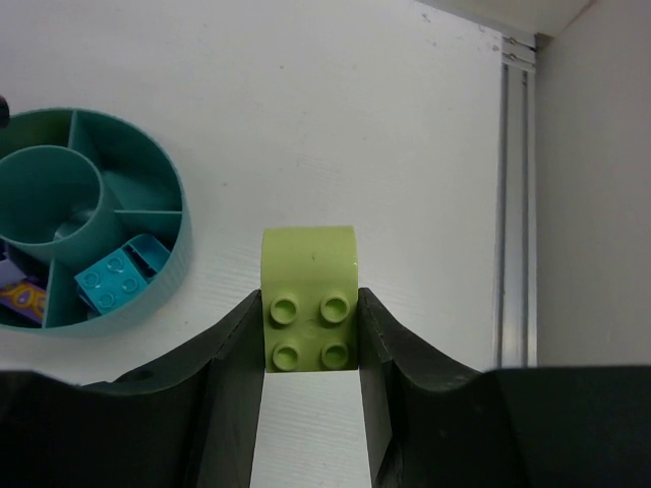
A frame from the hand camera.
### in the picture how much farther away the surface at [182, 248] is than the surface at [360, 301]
About 13.7 centimetres.

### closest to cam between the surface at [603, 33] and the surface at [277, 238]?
The surface at [277, 238].

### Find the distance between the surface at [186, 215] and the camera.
About 26.6 centimetres.

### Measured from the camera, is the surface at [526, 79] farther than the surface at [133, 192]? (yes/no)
Yes.

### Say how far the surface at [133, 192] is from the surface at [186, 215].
About 9.5 centimetres.

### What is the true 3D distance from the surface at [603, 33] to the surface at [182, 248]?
About 54.0 centimetres.

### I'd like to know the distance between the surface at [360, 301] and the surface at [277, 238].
About 3.6 centimetres.

